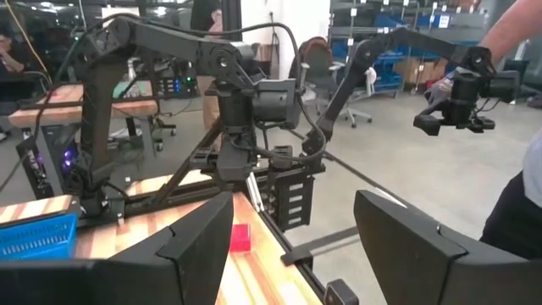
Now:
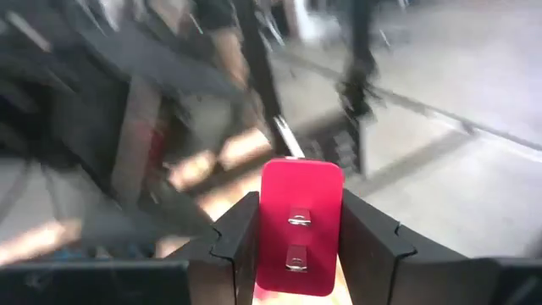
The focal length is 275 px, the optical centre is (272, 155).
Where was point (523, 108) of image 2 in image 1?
[458, 203]
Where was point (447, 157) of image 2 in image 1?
hidden
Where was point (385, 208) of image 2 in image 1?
[329, 273]
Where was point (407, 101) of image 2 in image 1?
[364, 177]
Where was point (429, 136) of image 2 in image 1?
hidden
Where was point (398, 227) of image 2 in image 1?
on the gripper
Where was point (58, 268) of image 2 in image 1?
on the gripper
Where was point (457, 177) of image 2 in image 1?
hidden
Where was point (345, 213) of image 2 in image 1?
on the gripper
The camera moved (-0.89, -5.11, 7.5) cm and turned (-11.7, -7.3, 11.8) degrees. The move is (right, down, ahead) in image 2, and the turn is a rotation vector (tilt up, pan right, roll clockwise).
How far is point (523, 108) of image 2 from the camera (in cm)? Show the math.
In image 1: (458, 203)
Lens distortion: small
Corrected for the turn = (458, 203) rotated by (11.7, 7.3, -11.8) degrees = (515, 102)
Disparity in x = 515 - 523 = -8 px, too small to triangulate
Depth by eye ≈ 209.9 cm
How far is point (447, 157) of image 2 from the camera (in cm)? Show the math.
In image 1: hidden, so can't triangulate
Depth by eye ≈ 187.6 cm
